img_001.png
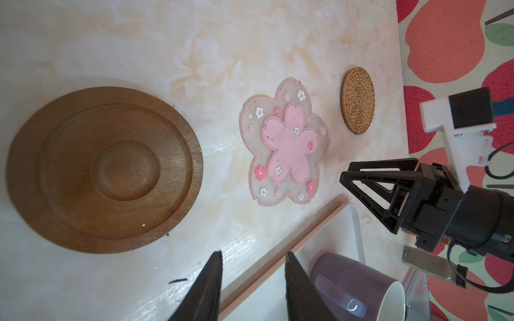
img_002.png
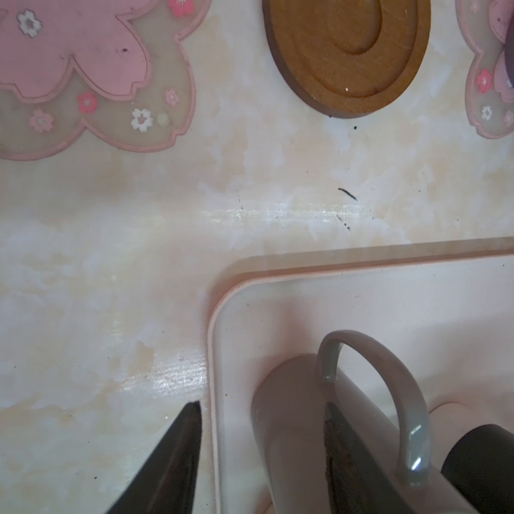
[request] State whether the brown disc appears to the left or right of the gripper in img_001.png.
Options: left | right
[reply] left
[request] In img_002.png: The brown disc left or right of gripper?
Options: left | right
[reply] right
